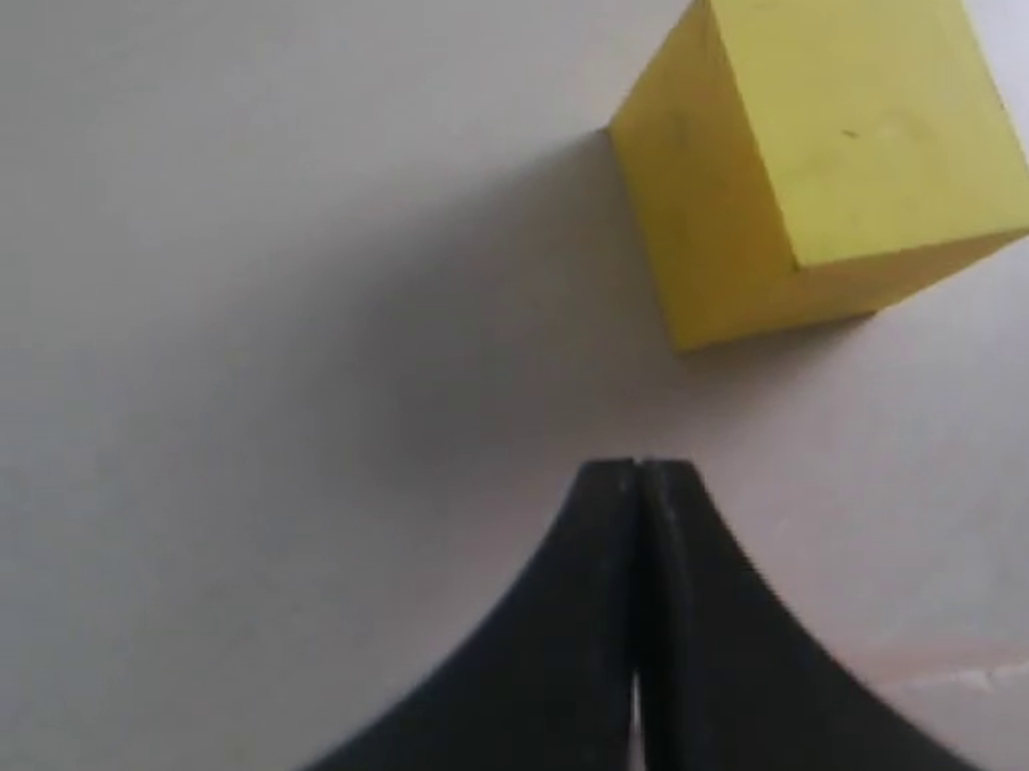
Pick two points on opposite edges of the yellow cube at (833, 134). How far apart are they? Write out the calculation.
Actual size: about 8.0 cm
Endpoints: (631, 195), (994, 87)
Apparent size = sqrt((994 - 631)^2 + (195 - 87)^2) = 379 px
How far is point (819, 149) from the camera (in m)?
0.179
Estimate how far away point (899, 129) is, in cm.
18.7
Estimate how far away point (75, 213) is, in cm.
18.9
